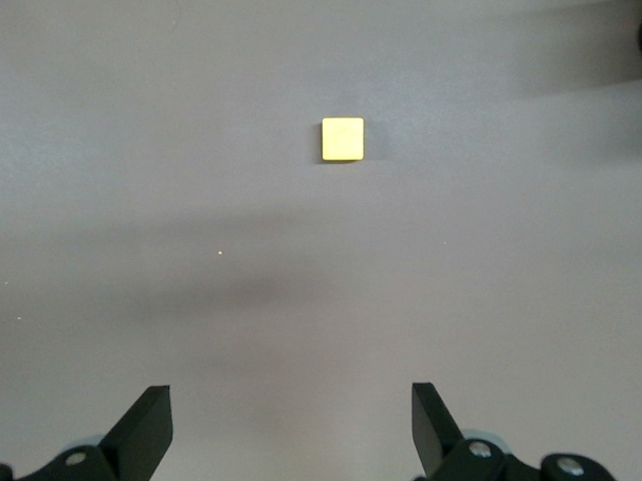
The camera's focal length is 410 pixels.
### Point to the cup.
not in frame

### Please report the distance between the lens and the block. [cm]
roughly 50.4 centimeters

